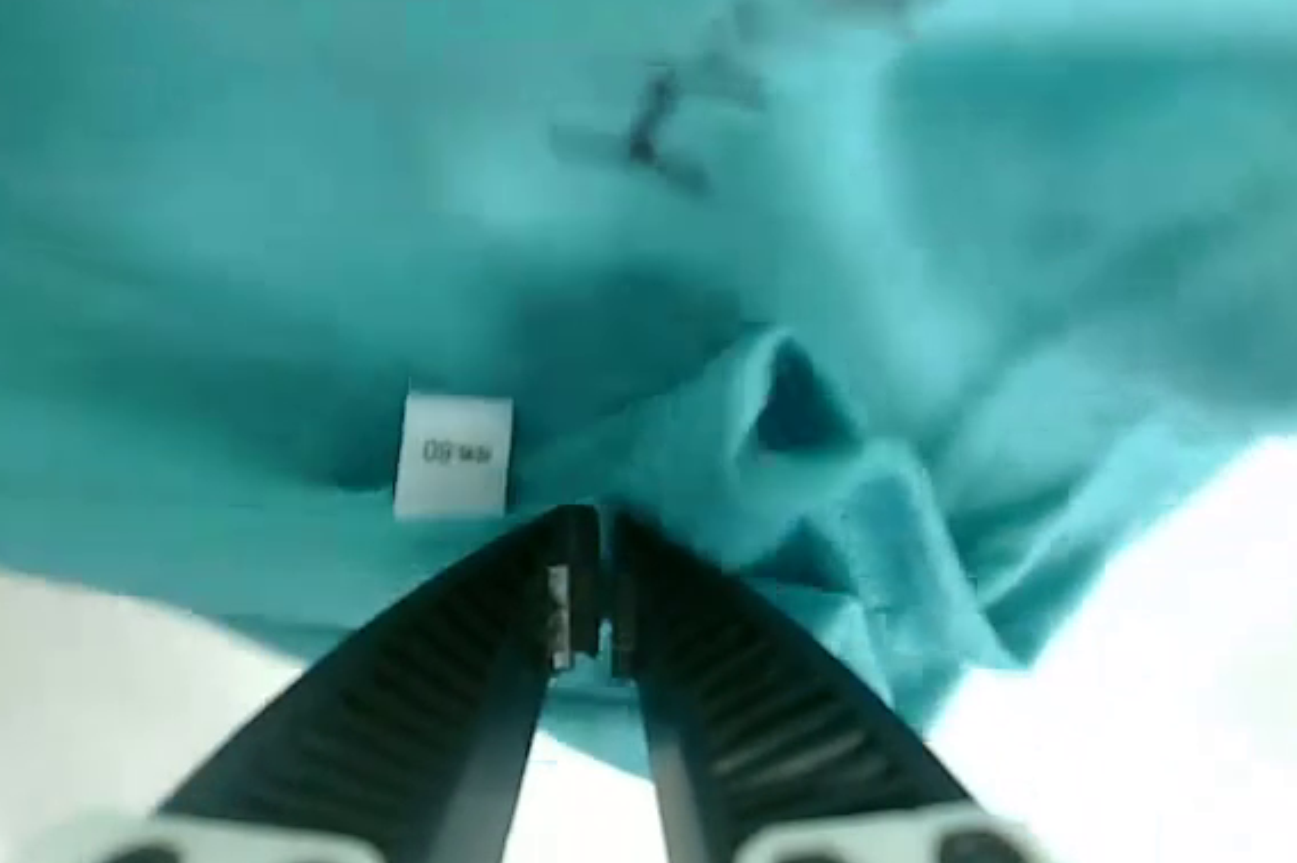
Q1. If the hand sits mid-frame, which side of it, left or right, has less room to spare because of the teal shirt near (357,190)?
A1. left

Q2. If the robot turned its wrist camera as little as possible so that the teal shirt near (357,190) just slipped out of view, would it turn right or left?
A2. right

